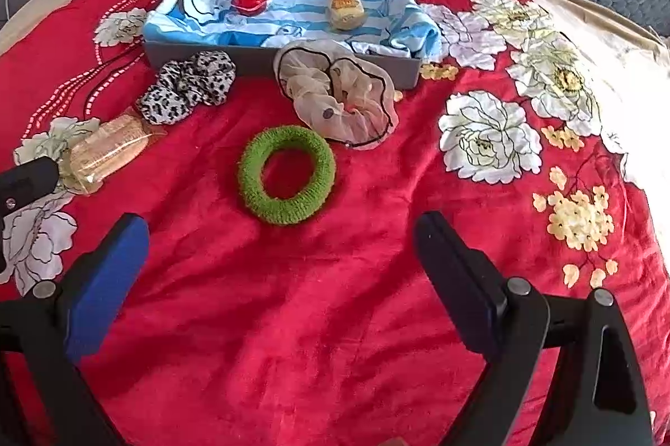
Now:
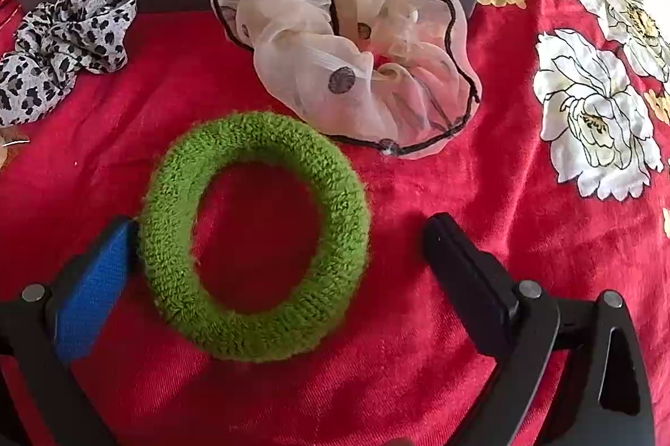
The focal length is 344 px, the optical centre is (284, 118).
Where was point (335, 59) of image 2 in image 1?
[326, 105]
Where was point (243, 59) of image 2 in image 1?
[288, 103]
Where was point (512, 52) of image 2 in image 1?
[432, 105]
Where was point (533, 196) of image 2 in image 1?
[427, 175]
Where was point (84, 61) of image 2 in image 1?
[204, 97]
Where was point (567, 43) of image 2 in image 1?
[476, 99]
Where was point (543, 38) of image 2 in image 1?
[454, 97]
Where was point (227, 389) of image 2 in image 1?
[268, 239]
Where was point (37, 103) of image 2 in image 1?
[176, 114]
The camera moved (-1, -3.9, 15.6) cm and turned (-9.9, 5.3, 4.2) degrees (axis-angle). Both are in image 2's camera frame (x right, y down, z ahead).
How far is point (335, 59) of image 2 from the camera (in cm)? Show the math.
In image 1: (326, 105)
Lens distortion: small
With the camera's turn undone = (326, 105) rotated by (9.9, -5.3, -4.2) degrees = (291, 43)
Parallax in x = 291 - 335 = -44 px
Pixels from centre = 291 - 284 = 7 px
Depth = (focal length × move right - pixels from centre × move ahead) / parallax = (344 × (-1) - 7 × 15.6) / (-44) = (-344 - 109.2) / (-44) = -453.2 / (-44) = 10.3 cm
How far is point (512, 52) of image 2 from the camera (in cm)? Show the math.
In image 1: (432, 105)
Lens distortion: too large to triangulate
Depth by eye ≈ 14.6 cm
